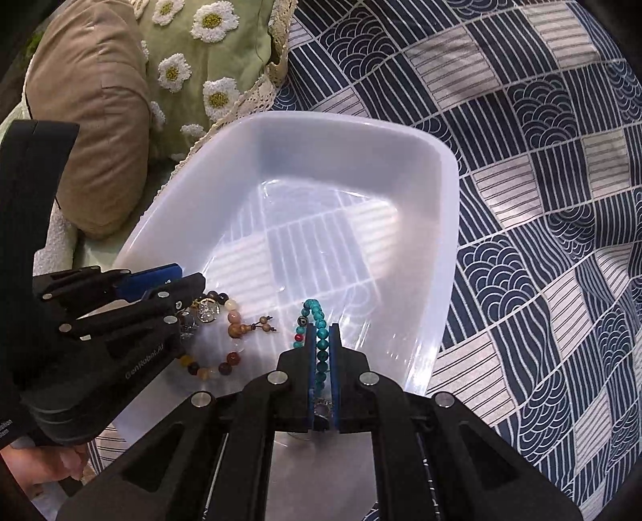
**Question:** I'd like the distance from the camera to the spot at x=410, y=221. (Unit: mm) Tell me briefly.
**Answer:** The spot at x=410, y=221 has a depth from the camera of 189 millimeters.

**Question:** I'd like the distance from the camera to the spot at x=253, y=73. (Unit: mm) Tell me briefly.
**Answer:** The spot at x=253, y=73 has a depth from the camera of 185 millimeters.

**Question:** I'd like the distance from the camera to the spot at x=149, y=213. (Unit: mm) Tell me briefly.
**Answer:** The spot at x=149, y=213 has a depth from the camera of 158 millimeters.

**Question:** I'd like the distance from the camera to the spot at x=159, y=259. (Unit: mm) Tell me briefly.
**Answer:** The spot at x=159, y=259 has a depth from the camera of 168 millimeters.

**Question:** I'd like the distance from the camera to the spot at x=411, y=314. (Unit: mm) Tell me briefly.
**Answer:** The spot at x=411, y=314 has a depth from the camera of 116 millimeters.

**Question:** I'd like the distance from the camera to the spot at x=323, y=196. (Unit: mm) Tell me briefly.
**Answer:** The spot at x=323, y=196 has a depth from the camera of 234 millimeters.

